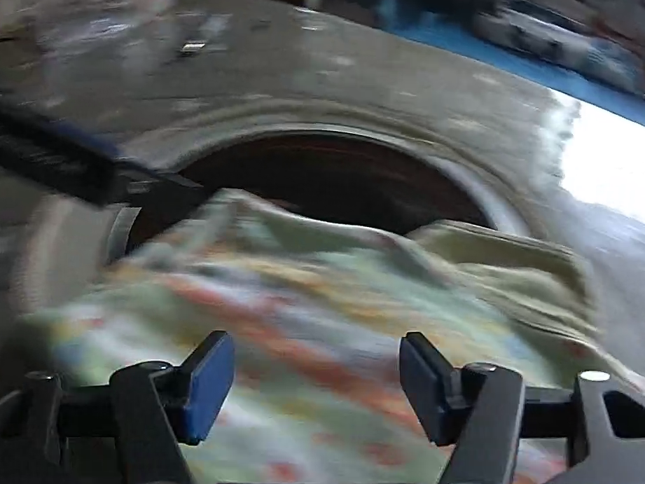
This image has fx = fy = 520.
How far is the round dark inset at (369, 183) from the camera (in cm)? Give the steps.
Real size ≈ 19.1 cm
Edge pixels: (205, 154), (476, 202)
Size in the image = √((476 - 205)² + (202 - 154)²) = 275 px
Depth = focal length × real size / size in the image = 520 × 19.1 / 275 = 36.1 cm
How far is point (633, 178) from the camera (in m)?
0.37
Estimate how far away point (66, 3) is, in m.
0.51
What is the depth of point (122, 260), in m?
0.27
